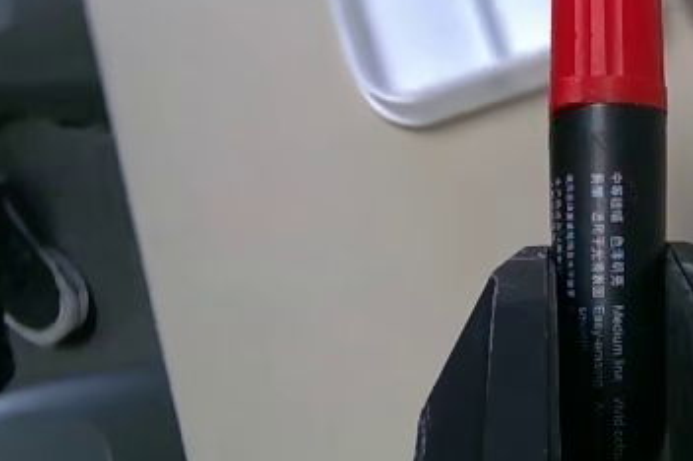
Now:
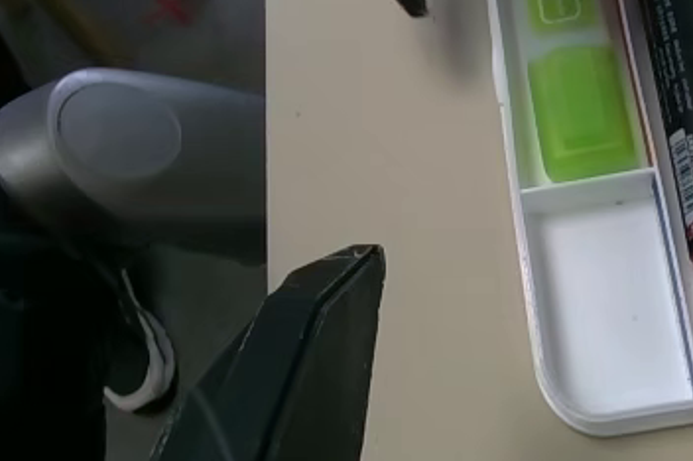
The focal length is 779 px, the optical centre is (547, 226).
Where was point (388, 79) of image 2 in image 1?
out of view
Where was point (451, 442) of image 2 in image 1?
[286, 152]
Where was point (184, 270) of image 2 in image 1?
[75, 200]
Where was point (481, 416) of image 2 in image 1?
[310, 126]
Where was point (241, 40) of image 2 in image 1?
out of view
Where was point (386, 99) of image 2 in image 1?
out of view
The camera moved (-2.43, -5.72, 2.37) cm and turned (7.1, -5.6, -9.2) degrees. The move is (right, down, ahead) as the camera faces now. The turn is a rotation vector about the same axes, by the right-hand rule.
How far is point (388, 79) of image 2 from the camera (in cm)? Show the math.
Same point in image 1: out of view, so can't triangulate
Estimated depth ≈ 23.7 cm
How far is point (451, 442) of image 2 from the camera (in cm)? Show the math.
Same point in image 1: (286, 152)
Lens distortion: small
Corrected for the turn = (286, 152) rotated by (-7.1, 5.6, 9.2) degrees = (376, 216)
Parallax in y = 216 - 442 = -226 px
Pixels from centre = 216 - 226 = -10 px
Depth = (focal length × move down - pixels from centre × move ahead) / parallax = (779 × (-5.72) - (-10) × 2.37) / (-226) = (-4455.88 - (-23.7)) / (-226) = -4432.18 / (-226) = 19.6 cm
